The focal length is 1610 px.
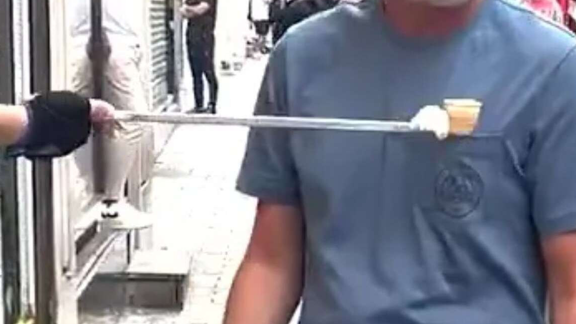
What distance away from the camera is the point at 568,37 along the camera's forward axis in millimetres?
2362

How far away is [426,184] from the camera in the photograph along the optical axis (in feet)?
7.57

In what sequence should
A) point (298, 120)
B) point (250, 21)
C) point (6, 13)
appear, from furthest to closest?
1. point (250, 21)
2. point (6, 13)
3. point (298, 120)

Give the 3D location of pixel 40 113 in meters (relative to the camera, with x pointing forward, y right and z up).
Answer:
(2.17, -0.33, 0.07)

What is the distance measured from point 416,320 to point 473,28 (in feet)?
1.42

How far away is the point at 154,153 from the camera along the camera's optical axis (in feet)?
39.5

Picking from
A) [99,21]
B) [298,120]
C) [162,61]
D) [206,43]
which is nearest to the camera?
[298,120]

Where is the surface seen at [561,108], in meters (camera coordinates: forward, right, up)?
(2.29, 0.39, 0.08)

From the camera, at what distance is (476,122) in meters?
2.26

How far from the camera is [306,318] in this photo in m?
2.43

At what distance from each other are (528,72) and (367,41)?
24 centimetres

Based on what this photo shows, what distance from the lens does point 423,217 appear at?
7.56 ft

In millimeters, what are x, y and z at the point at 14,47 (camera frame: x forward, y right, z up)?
(5480, -937, 393)

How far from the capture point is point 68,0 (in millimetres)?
6342

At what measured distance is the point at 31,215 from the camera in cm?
578

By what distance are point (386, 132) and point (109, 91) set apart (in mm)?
5723

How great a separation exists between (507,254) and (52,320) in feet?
12.6

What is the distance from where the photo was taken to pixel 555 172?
2277 millimetres

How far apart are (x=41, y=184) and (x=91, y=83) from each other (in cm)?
220

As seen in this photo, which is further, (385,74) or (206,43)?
(206,43)

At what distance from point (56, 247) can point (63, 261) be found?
6.8 inches

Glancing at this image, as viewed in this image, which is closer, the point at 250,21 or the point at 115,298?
the point at 115,298
